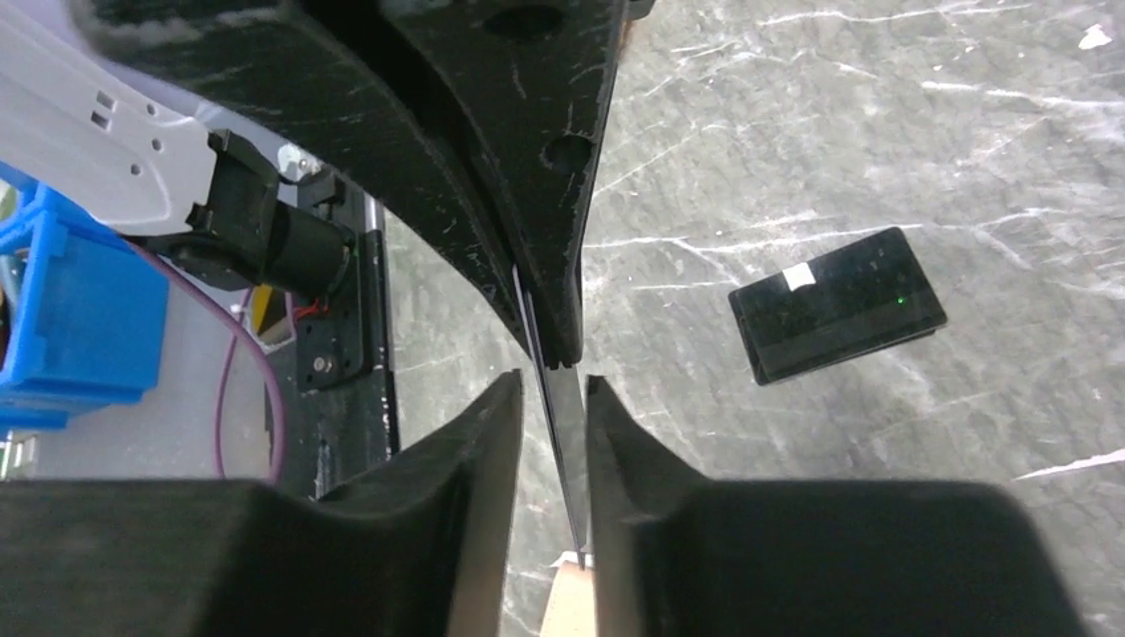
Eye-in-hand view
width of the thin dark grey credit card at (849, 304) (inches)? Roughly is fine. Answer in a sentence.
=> The width across the thin dark grey credit card at (849, 304) works out to 2 in.
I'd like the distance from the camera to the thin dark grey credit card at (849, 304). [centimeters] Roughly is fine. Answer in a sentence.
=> In camera coordinates, the thin dark grey credit card at (849, 304) has a depth of 28 cm.
